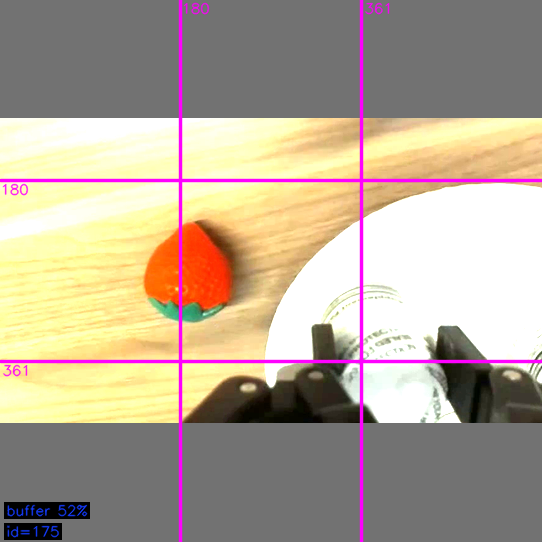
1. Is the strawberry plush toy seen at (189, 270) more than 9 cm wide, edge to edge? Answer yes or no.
no
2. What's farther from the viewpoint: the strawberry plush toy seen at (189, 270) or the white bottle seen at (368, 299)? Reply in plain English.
The strawberry plush toy is farther.
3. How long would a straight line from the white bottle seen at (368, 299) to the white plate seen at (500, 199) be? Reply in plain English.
My estimate is 8.0 cm.
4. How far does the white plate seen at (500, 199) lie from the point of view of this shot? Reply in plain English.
I'd estimate 20.5 cm.
